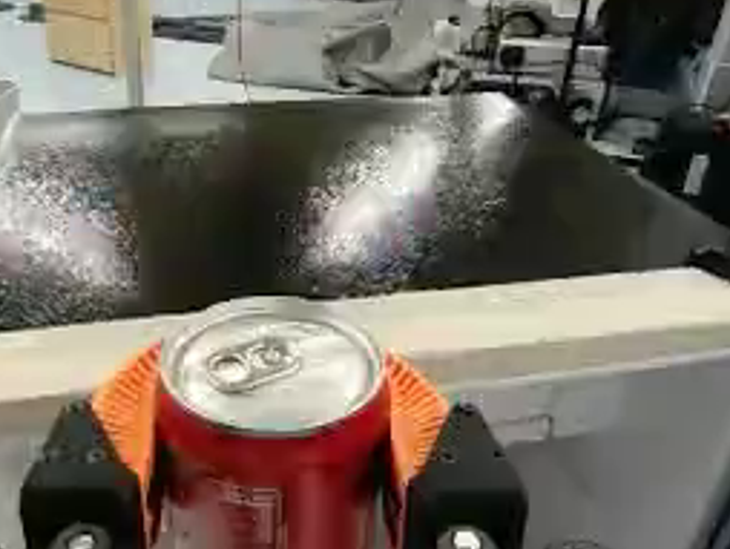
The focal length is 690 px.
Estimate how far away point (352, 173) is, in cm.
50.2
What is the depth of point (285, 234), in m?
0.419
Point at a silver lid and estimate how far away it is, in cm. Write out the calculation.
Position in the image: (268, 363)
Edges: (162, 366), (380, 366)
Size in the image = 380 - 162 = 218 px
Physical size ≈ 5.2 cm
Distance = focal length × physical size / size in the image = 690 × 5.2 / 218 = 16.5 cm
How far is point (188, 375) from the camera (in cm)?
16.1
